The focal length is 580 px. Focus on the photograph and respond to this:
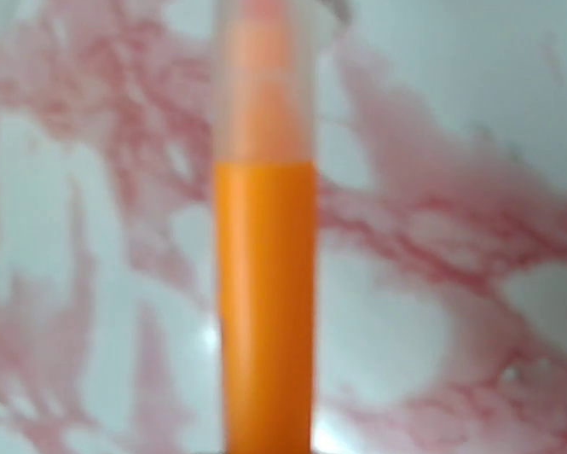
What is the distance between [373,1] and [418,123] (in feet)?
0.134

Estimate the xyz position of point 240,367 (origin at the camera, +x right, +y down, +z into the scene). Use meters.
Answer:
(-0.006, 0.020, 0.079)

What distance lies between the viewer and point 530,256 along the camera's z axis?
0.468ft

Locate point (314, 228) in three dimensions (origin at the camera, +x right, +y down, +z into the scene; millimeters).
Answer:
(4, 0, 80)

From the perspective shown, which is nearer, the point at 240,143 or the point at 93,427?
the point at 240,143

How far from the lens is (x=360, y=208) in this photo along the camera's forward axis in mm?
162

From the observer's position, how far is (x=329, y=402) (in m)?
0.163

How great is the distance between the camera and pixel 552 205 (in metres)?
0.141

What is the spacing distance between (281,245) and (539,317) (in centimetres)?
9.6

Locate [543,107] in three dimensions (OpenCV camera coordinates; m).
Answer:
(0.071, -0.032, 0.142)

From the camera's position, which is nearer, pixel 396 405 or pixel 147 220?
pixel 396 405

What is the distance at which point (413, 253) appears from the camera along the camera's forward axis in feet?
0.510

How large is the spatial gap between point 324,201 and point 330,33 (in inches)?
2.03

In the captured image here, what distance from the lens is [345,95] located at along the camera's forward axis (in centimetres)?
16.5

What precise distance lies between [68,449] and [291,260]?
17.5cm

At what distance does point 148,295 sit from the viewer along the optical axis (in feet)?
0.620

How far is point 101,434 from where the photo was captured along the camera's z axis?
197mm

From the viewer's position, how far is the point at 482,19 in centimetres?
14.9

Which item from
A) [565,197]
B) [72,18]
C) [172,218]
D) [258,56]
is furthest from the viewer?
[72,18]

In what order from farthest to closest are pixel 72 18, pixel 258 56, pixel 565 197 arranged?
pixel 72 18, pixel 565 197, pixel 258 56

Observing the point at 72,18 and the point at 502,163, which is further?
the point at 72,18

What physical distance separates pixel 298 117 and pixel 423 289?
92mm

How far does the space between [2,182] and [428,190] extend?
0.174 m
